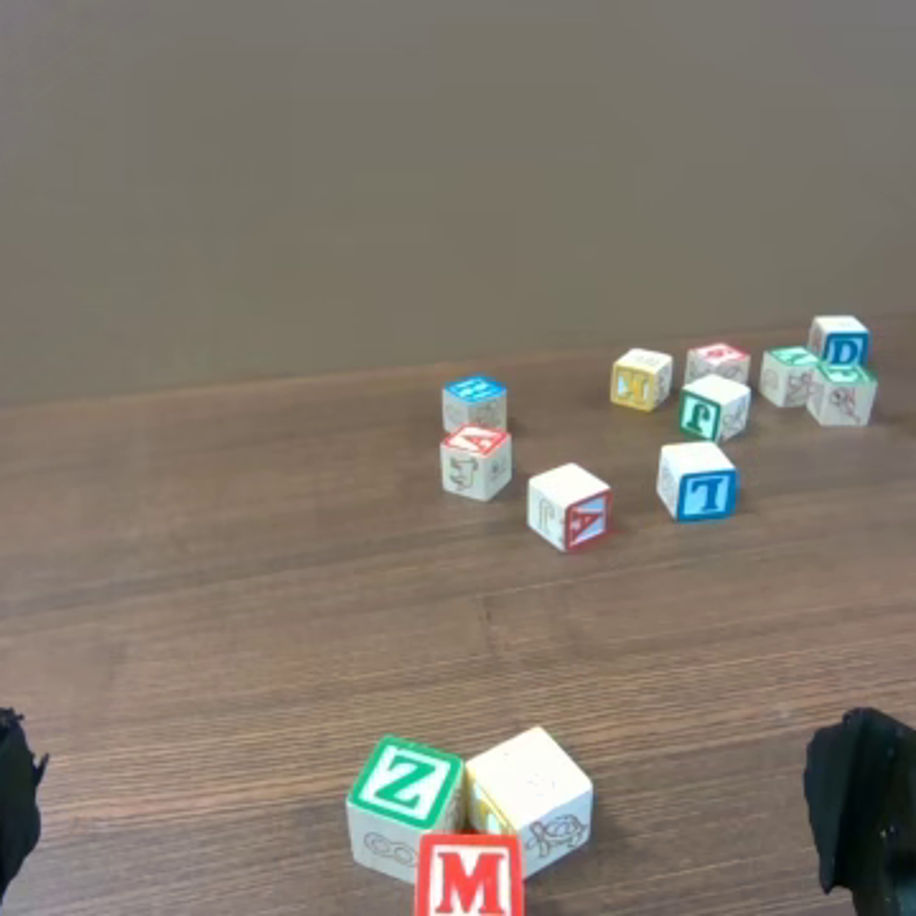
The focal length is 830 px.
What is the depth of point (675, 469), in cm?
42.2
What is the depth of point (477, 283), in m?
0.603
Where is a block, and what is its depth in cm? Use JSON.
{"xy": [527, 784], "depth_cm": 25.9}
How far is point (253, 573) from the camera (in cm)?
40.9
